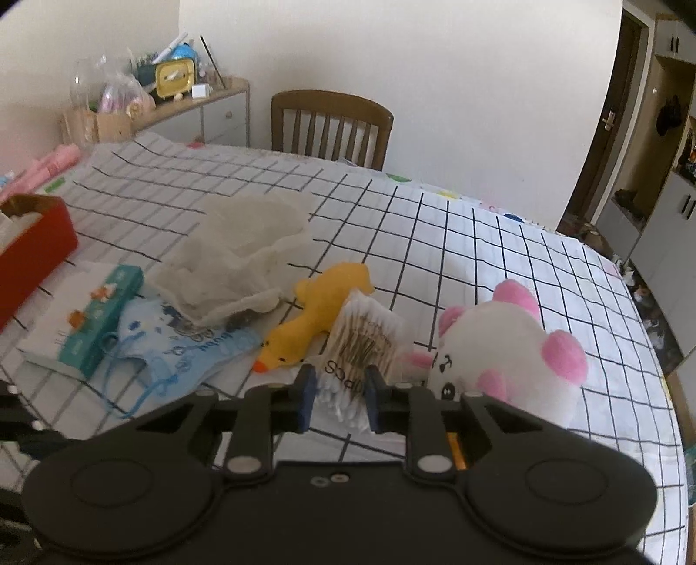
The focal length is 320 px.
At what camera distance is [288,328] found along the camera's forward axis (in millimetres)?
216

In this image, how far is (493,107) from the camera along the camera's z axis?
0.863m

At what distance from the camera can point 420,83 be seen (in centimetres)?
88.1

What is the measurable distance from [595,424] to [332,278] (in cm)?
25.6

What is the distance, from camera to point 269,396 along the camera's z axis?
90 mm

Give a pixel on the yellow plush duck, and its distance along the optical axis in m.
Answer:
[317, 319], 0.224 m

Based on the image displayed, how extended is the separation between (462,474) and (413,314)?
0.721ft

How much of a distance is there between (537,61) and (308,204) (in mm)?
1002

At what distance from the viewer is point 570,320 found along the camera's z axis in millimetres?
281

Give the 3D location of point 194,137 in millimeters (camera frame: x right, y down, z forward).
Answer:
(-435, -477, 814)

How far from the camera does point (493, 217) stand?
41.6 cm

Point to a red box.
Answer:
(31, 247)

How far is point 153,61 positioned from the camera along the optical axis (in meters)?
0.746

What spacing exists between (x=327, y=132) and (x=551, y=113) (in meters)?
0.801

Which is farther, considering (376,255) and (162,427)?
(376,255)

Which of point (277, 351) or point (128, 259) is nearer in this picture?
point (277, 351)

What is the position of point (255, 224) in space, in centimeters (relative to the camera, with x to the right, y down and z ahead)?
(-8.2, -7.1, 30.2)

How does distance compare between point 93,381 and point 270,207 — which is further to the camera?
point 270,207

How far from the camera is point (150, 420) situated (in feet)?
0.219

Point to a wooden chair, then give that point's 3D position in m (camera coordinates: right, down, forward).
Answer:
[330,126], at (-0.033, -0.589, 1.015)
